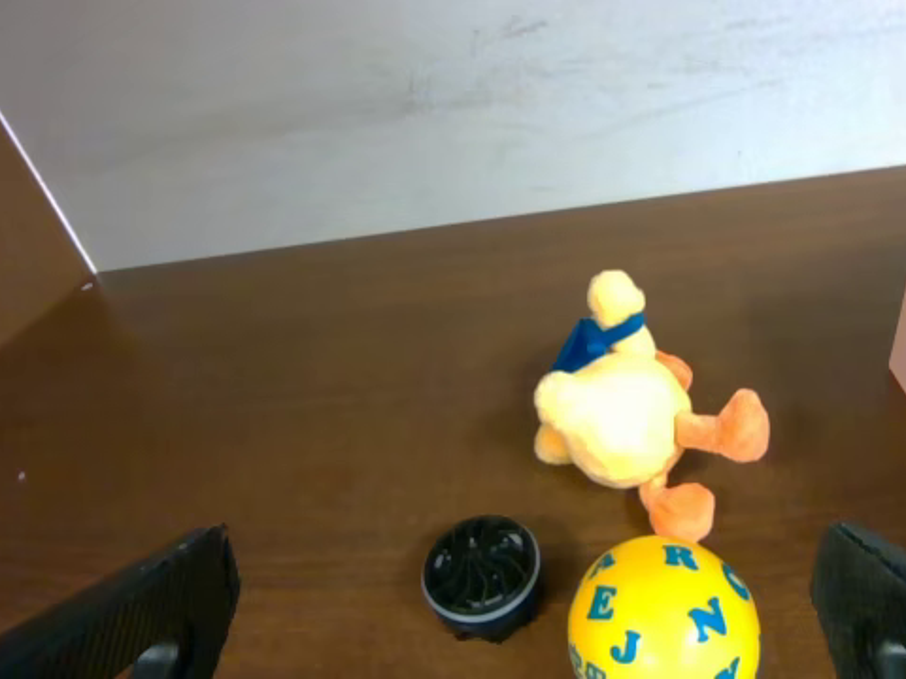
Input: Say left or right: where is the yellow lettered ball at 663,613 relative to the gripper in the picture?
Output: right
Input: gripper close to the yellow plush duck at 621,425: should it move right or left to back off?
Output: left
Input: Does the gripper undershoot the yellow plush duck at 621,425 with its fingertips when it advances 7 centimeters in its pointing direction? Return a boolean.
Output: true
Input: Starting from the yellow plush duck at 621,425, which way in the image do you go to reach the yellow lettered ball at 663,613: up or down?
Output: down
